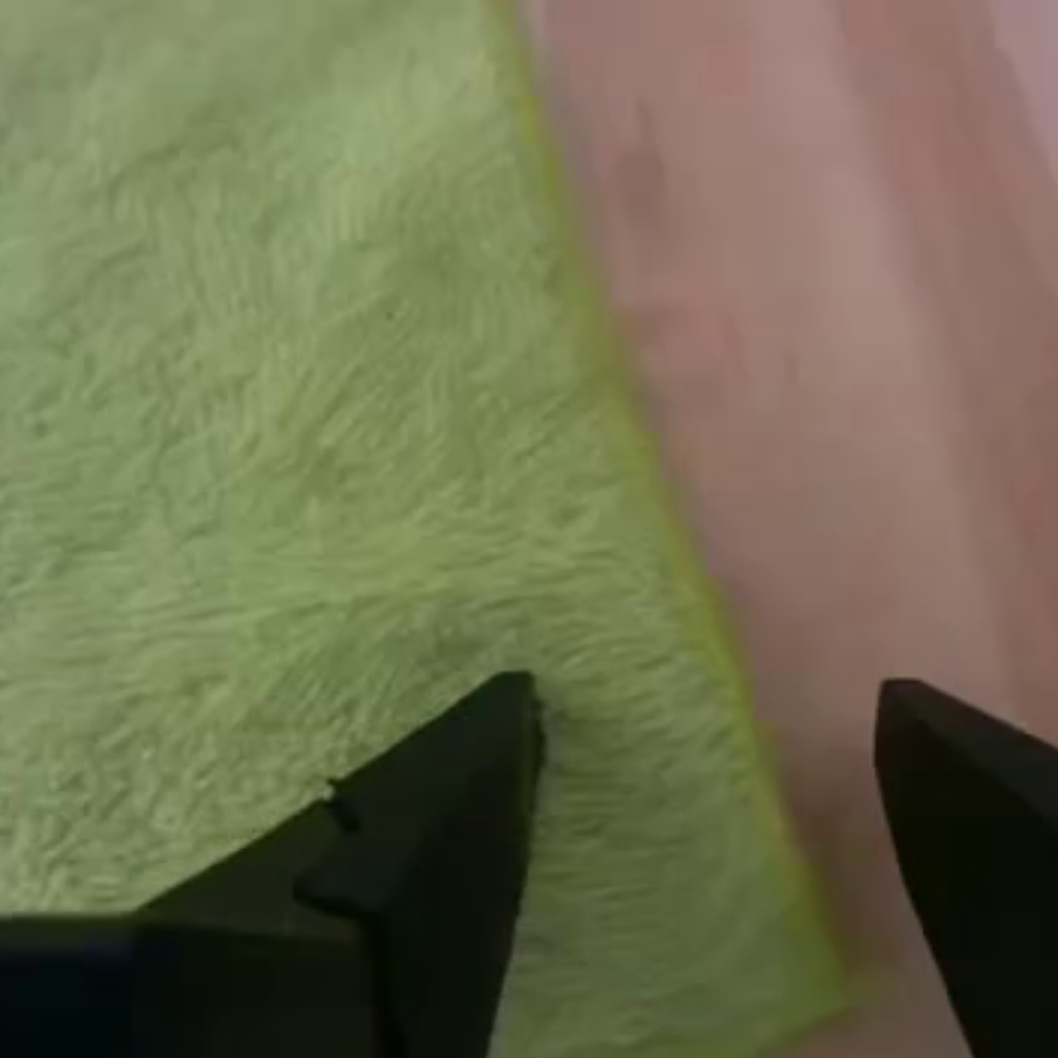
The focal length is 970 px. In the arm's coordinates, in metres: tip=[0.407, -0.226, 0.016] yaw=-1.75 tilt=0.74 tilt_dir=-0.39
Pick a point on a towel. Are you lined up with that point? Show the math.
Towel: at (154, 469)
Spot straight below the gripper: (709, 718)
Gap right in the picture ≈ -0.063 m
Gap up in the picture ≈ 0.024 m
Picture right, in the arm's axes = (cos(yaw), sin(yaw)) = (cos(-1.75), sin(-1.75)) = (-0.178, -0.984)
Picture up, in the arm's axes = (-sin(yaw), cos(yaw)) = (0.984, -0.178)
Move = gap right × picture right + gap up × picture up = -0.063 × (-0.178, -0.984) + 0.024 × (0.984, -0.178) = (0.035, 0.058) m
Goal = tip + move = (0.407, -0.226) + (0.035, 0.058) = (0.442, -0.168) m
Distance to move = √(0.035² + 0.058²) = 0.068 m
Lined up (within 0.02 m)? 0.068 ≥ 0.02, so no
